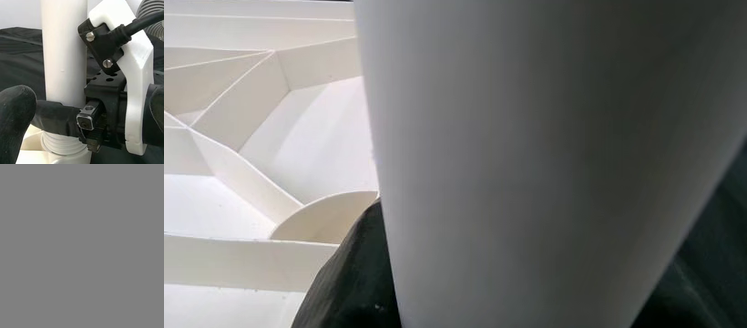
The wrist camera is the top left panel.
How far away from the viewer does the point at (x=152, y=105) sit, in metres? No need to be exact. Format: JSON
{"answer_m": 0.12}
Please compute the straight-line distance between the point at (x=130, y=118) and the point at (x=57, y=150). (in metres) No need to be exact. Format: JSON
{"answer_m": 0.10}
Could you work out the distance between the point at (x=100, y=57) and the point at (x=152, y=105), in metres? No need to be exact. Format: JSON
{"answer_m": 0.05}
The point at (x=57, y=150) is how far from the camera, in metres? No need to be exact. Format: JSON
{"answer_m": 0.20}
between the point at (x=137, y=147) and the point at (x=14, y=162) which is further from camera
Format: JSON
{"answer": "point at (x=137, y=147)"}
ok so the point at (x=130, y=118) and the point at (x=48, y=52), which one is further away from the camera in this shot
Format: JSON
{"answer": "point at (x=48, y=52)"}
